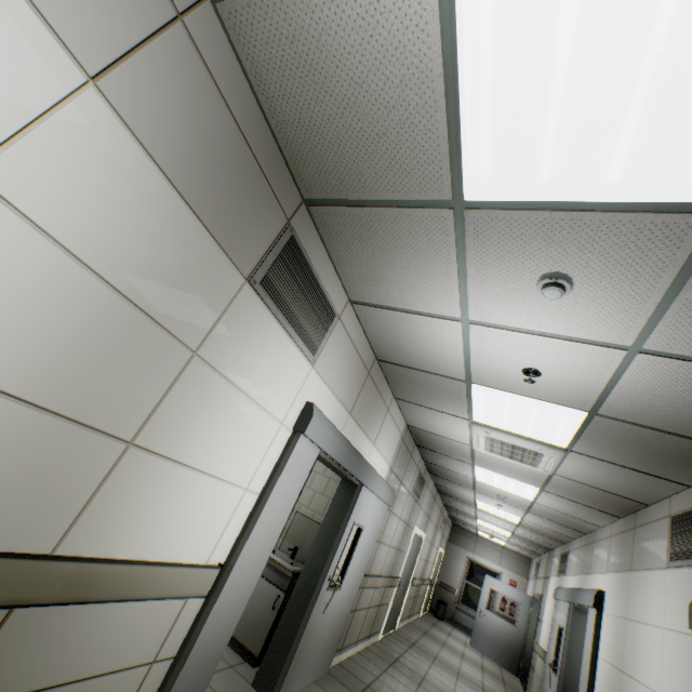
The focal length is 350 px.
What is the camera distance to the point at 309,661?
12.4ft

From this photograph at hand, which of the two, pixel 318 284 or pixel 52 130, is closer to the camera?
pixel 52 130

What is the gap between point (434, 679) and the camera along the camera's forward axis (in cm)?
616

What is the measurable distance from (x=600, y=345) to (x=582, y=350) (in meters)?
0.12

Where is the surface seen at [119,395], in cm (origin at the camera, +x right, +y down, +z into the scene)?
(-98, 21, 149)

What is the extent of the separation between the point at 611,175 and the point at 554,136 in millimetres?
281

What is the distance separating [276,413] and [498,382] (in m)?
1.97

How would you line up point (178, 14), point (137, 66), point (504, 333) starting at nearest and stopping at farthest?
1. point (137, 66)
2. point (178, 14)
3. point (504, 333)

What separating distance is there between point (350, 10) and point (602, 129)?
3.35 feet

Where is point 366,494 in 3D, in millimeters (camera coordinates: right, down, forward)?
(244, 1816, 4227)

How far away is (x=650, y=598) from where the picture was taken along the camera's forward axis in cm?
348

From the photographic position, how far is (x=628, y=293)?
70.1 inches

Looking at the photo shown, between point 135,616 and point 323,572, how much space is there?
2327 mm

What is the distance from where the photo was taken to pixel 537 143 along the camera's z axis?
1.38 meters

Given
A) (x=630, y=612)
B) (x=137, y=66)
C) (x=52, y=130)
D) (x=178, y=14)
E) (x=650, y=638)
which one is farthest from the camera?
(x=630, y=612)

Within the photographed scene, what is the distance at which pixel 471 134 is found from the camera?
4.80 ft

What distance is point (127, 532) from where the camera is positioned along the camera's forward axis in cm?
166

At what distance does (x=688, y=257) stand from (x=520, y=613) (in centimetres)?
1281

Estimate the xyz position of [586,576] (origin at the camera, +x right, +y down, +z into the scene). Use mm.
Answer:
(4003, 3842, 5758)

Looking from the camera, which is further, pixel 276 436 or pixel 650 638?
pixel 650 638

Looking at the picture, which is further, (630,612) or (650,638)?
(630,612)

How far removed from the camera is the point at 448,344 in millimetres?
2926

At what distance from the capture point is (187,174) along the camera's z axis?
155 cm
